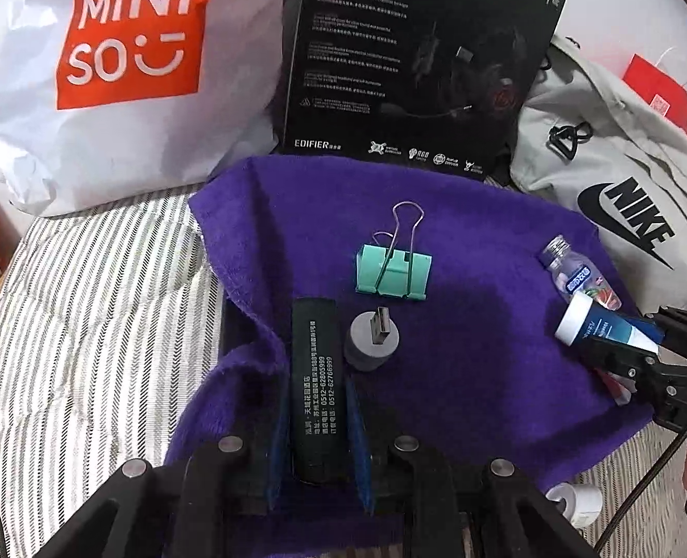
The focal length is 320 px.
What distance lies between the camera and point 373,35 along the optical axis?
0.584 feet

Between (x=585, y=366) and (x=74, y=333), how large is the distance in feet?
1.13

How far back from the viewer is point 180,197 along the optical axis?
8.10 inches

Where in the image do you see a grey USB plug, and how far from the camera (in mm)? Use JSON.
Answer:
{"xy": [373, 338], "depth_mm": 135}

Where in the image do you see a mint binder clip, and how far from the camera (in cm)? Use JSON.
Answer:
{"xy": [393, 274], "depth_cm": 17.6}

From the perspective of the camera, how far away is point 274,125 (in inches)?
9.22

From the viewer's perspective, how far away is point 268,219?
0.18m

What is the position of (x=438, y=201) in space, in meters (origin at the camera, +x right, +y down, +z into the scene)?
(0.071, -0.057, 0.222)

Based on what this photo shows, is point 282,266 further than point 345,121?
No

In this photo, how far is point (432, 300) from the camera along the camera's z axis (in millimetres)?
185

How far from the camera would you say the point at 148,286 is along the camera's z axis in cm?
15.9

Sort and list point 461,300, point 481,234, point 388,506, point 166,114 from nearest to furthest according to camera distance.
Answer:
point 388,506
point 166,114
point 461,300
point 481,234

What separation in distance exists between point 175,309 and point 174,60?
13.4 centimetres

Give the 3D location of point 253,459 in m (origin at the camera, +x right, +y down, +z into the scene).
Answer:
(-0.022, 0.046, 0.069)

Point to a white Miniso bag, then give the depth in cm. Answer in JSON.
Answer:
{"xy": [125, 61], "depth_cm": 10.2}

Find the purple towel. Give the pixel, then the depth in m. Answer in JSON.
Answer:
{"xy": [476, 253], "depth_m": 0.221}

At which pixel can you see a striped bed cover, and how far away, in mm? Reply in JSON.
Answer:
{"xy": [88, 330], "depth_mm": 134}

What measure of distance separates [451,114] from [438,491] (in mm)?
271

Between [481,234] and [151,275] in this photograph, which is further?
[481,234]

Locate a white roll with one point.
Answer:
(575,504)

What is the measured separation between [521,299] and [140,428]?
24.7 centimetres

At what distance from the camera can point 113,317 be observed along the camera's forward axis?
0.14 meters

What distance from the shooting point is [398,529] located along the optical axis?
105mm
